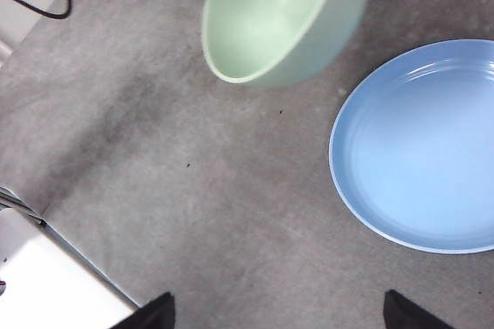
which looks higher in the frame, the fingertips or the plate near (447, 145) the plate near (447, 145)
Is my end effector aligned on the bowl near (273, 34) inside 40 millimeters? no
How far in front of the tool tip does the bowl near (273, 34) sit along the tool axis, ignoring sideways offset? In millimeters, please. 298 millimeters
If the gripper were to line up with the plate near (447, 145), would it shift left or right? right
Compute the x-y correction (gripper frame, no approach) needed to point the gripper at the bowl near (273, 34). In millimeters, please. left: 6 millimeters, then up: 90 millimeters
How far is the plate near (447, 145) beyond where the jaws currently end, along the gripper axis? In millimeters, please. 244 millimeters
